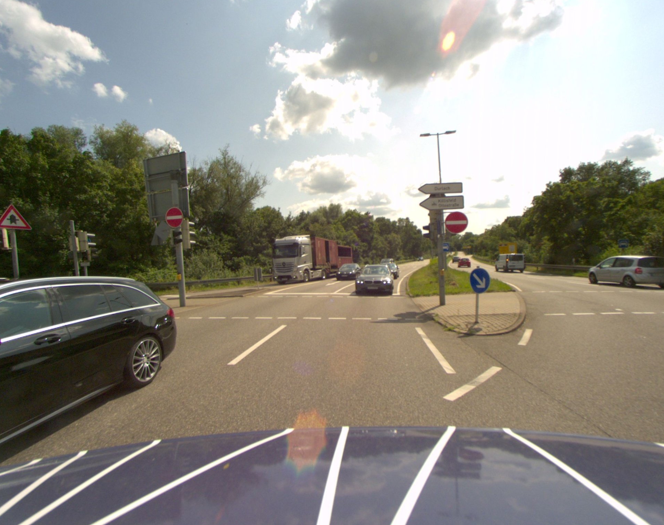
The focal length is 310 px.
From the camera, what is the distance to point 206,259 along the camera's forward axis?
31268 millimetres

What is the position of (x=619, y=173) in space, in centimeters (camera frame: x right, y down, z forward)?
(4716, -1452, 4961)

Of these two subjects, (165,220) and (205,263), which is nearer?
(165,220)

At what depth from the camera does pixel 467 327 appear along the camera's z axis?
7378 millimetres

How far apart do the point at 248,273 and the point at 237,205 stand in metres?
18.3

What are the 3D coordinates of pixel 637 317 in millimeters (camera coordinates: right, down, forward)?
(8049, 1450, 7845)

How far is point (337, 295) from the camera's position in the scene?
15633 mm

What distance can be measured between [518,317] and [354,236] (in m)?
61.4

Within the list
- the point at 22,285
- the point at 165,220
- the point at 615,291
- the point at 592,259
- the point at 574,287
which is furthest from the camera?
the point at 592,259

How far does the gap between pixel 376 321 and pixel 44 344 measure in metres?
7.17

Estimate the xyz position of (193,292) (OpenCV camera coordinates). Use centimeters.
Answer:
(-950, 210, 2209)

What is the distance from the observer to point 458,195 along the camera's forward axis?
1045cm

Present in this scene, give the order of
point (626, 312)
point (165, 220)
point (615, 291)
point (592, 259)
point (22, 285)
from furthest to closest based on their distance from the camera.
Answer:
point (592, 259), point (22, 285), point (615, 291), point (165, 220), point (626, 312)

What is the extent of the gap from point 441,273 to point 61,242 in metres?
25.4

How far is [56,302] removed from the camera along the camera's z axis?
3.26 metres

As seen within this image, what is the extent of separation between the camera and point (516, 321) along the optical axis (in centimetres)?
756

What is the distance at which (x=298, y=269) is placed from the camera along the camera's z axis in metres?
24.8

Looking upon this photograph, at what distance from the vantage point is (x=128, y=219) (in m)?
25.8

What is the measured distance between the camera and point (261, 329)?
8.17 m

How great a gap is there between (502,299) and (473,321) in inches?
204

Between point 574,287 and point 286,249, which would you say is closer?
point 574,287

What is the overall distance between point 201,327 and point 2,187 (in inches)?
880

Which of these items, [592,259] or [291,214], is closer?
[592,259]
